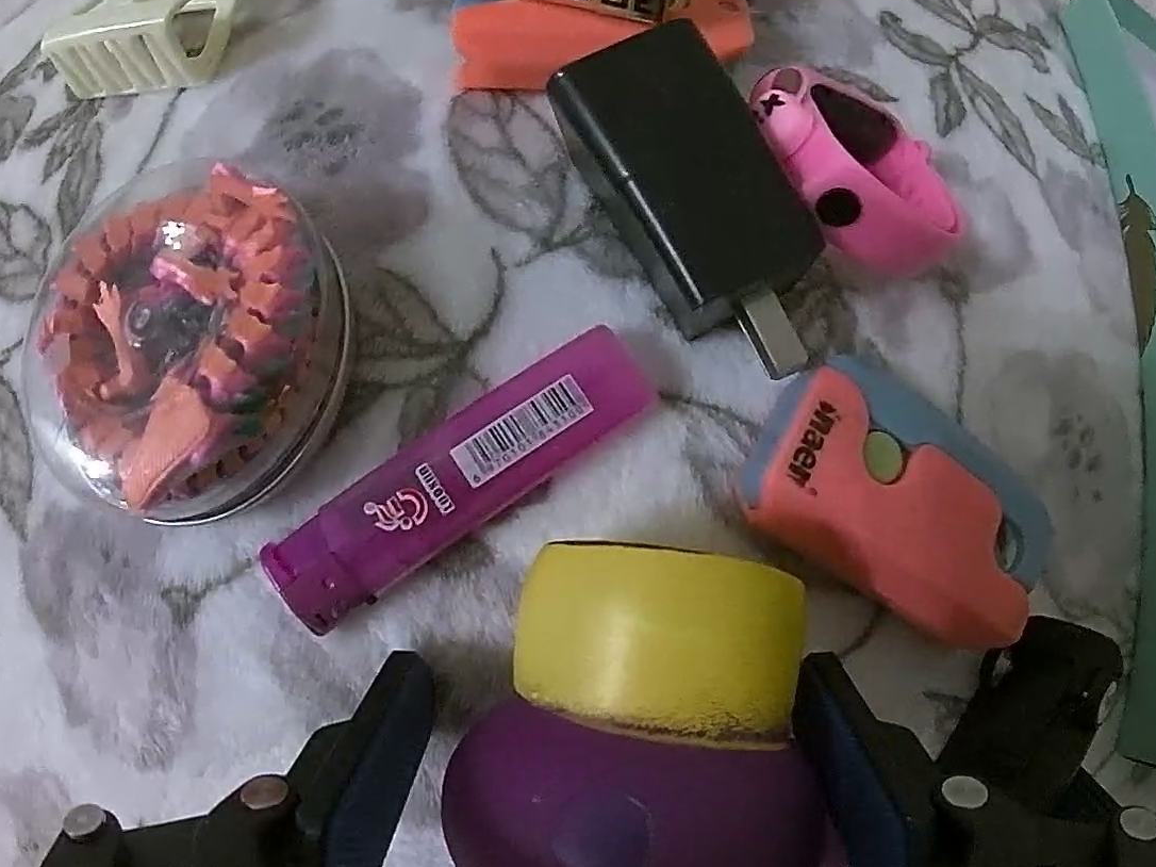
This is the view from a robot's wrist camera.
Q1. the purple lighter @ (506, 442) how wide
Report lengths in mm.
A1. about 19 mm

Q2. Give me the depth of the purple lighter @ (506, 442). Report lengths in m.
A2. about 0.114 m

